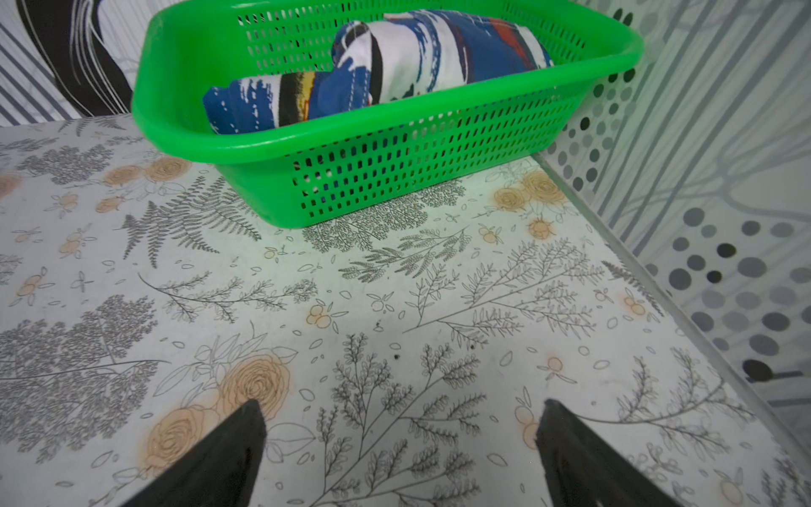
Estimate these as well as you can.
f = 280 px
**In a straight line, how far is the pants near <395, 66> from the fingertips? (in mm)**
About 186 millimeters straight-line.

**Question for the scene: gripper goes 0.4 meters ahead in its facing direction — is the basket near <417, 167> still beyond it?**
No.

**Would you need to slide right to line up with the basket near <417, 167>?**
Yes.

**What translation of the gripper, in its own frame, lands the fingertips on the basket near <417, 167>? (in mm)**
Shift 10 millimeters right, 43 millimeters up and 171 millimeters forward.

